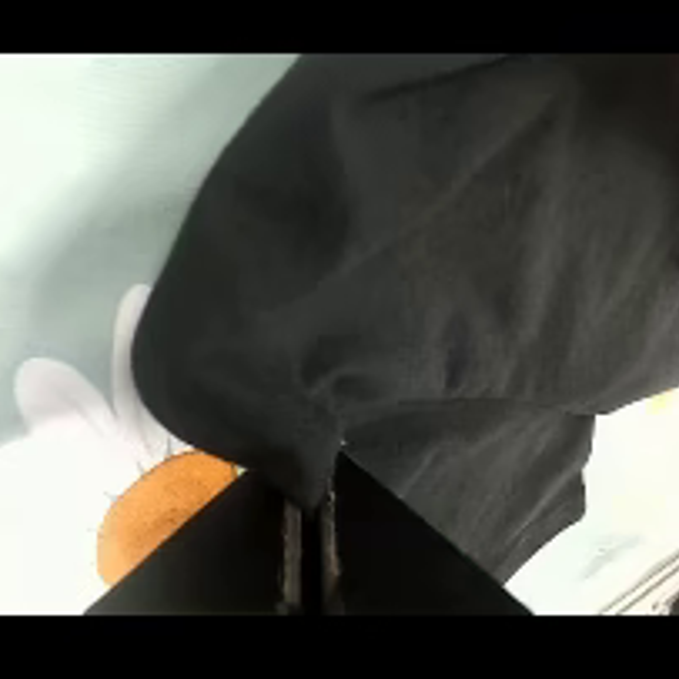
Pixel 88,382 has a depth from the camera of fifteen centimetres.
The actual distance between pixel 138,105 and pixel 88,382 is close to five centimetres.
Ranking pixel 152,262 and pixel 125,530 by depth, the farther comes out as pixel 125,530.
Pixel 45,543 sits sixteen centimetres from the camera.
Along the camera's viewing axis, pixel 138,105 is thirteen centimetres out.
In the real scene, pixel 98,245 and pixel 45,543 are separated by six centimetres, point to point.
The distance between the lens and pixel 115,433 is sixteen centimetres.
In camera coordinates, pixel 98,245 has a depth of fourteen centimetres.
